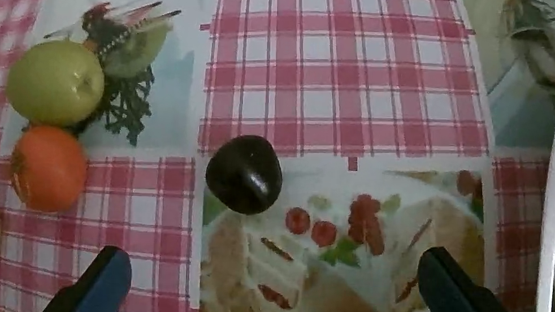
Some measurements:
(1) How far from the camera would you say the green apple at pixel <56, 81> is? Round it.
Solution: About 12 centimetres from the camera.
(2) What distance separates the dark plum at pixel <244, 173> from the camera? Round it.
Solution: The dark plum at pixel <244, 173> sits about 11 centimetres away.
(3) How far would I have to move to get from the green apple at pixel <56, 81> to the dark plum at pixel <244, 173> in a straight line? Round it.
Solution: Around 9 centimetres, point to point.
